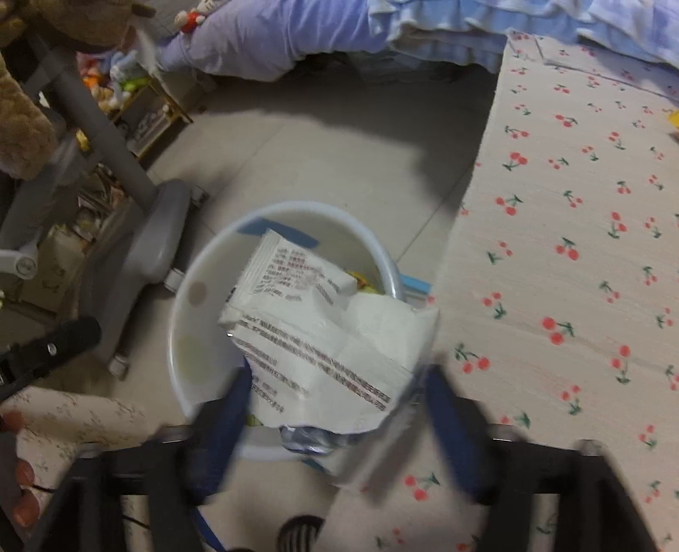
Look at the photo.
What's the spatial distance between the surface at x=447, y=446 and the surface at x=385, y=133 (mm)?

744

how far between the surface at x=212, y=319 and the surface at x=296, y=530
Use mm.

397

Estimate depth: the surface at x=562, y=248. Use mm.

135

Figure out whether the surface at x=466, y=371 or the surface at x=309, y=98 is nearer the camera.

surface at x=466, y=371

What's the z-distance of the surface at x=447, y=446 from the camera (mm)?

75

Quick one: depth of the surface at x=212, y=319 (mm)?

253

I want to know how far the surface at x=296, y=530 is from the camera. Use mm.

370

Say the depth of the surface at x=385, y=133. Use mm.

682

